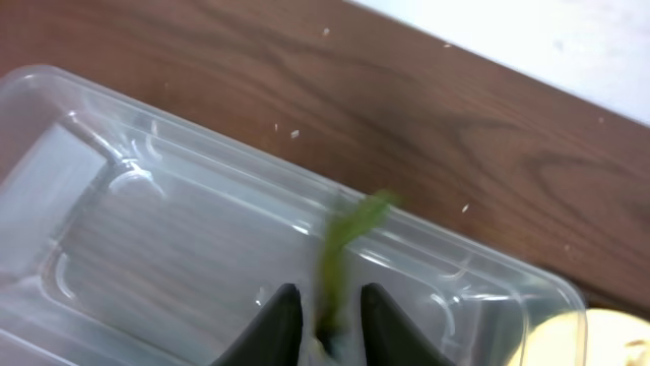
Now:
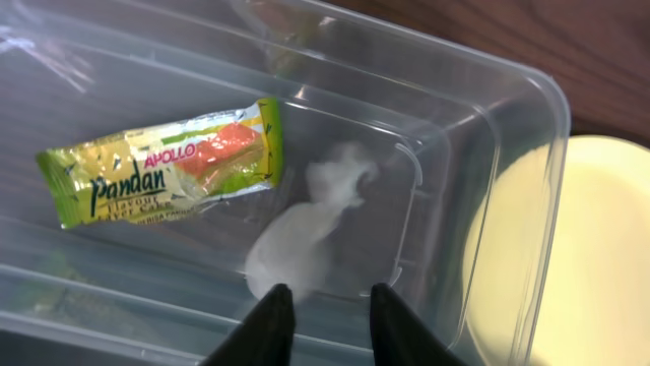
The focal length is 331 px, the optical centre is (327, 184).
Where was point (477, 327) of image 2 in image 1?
out of view
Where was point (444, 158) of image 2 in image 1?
[474, 312]
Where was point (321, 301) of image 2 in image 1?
out of view
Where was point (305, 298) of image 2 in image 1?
out of view
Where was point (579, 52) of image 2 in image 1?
[589, 227]
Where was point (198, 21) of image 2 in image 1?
[278, 172]
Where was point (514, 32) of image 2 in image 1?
[533, 205]
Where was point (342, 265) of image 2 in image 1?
out of view
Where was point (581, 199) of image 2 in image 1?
out of view
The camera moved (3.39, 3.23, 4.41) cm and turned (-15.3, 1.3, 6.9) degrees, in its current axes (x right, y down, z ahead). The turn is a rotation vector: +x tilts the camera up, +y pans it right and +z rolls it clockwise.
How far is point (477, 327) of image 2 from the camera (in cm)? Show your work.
Match in image 1: out of view, so can't triangulate
Estimated depth ~ 21.9 cm
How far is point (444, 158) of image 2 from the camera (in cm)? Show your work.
Match in image 1: (474, 312)
Lens distortion: small
Without the rotation = (474, 312) rotated by (15.3, -1.3, -6.9) degrees = (465, 201)
Disparity in y = 201 - 158 = 43 px
Pixels from centre = 201 - 184 = 17 px
Depth = (focal length * move down - pixels from centre * move ahead) / disparity = (331 * 3.23 - 17 * 4.41) / 43 = (1069.13 - 74.97) / 43 = 994.16 / 43 = 23.1 cm
